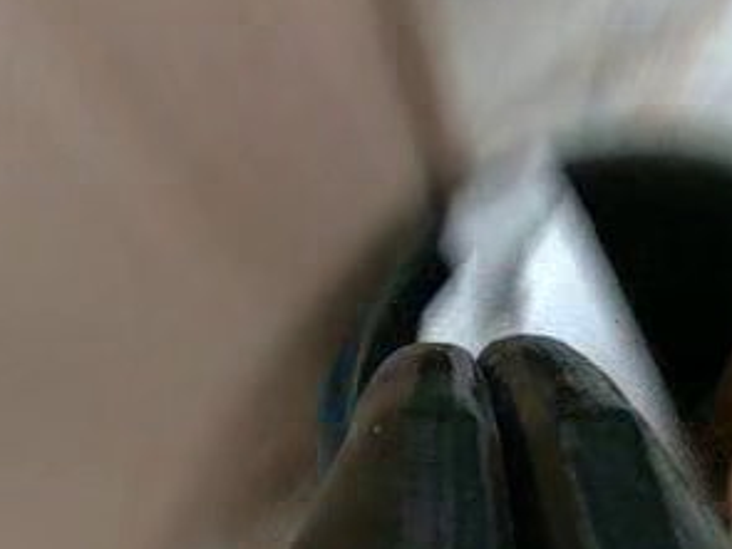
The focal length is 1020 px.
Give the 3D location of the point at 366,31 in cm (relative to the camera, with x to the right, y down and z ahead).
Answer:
(0.0, -10.1, 42.0)

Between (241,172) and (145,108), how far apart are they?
7.5 cm

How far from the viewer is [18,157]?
329 millimetres

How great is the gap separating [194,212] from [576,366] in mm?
353

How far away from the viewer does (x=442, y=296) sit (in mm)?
473

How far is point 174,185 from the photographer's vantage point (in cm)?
40.0

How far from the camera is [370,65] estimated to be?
442mm

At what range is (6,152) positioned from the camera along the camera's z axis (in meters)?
0.324

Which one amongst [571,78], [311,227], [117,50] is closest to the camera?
[117,50]

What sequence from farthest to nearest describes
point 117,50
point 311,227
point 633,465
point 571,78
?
point 571,78 → point 311,227 → point 117,50 → point 633,465

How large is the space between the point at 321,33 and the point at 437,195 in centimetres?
14.6

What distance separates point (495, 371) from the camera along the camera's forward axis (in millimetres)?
87

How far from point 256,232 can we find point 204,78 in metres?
0.109

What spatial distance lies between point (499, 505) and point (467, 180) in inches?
17.66

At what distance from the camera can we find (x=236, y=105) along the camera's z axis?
394 millimetres

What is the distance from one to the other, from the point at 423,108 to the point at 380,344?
0.382 ft

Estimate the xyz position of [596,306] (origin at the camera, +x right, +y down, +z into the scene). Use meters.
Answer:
(0.114, 0.016, 0.493)

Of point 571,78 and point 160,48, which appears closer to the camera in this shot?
point 160,48

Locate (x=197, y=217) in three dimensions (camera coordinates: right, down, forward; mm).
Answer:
(-71, -24, 427)

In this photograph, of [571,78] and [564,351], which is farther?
[571,78]

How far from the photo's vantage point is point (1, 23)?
0.290 meters

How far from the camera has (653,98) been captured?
0.787 m
